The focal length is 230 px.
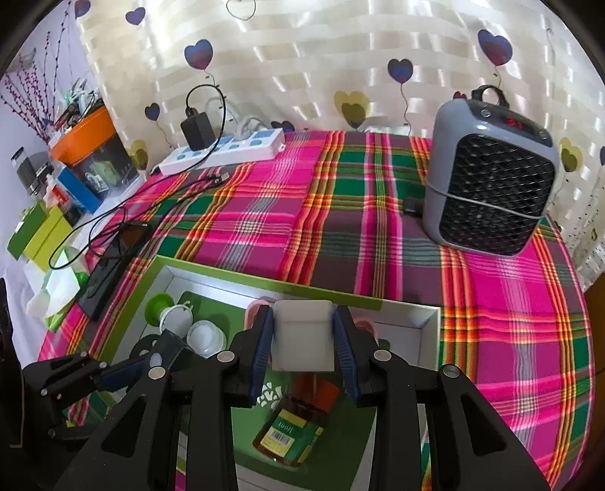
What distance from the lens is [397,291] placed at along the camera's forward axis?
0.172m

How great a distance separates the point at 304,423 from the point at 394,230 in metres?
0.173

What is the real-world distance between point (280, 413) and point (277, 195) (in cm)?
23.2

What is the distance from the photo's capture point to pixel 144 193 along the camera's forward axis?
1.222 ft

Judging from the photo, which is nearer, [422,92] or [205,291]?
[205,291]

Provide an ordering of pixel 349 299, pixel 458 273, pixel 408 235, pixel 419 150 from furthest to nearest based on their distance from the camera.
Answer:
pixel 419 150 > pixel 408 235 > pixel 458 273 > pixel 349 299

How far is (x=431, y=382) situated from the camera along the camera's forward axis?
0.064 m

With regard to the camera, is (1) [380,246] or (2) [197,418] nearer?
(2) [197,418]

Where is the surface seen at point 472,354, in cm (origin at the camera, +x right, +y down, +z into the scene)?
(12.6, 7.4, 12.4)

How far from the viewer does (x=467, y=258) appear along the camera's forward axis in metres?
0.174

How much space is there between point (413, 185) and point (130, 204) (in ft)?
1.574

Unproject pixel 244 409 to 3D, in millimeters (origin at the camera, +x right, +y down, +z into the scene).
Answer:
(-39, 108, 130)

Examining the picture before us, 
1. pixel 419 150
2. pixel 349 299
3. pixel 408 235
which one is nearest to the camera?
pixel 349 299

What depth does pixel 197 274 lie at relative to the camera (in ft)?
0.615

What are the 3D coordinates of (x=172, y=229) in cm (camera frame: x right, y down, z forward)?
(-16.7, -3.1, 26.8)

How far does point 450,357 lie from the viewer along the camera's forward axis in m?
0.128

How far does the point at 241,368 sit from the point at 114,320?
23.0 cm

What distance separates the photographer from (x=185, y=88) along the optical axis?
343 millimetres

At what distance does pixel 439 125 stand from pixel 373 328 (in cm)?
14.7

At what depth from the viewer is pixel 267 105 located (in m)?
0.363

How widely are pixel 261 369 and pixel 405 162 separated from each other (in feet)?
1.024

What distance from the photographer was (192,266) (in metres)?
0.181

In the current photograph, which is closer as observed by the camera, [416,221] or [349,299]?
[349,299]
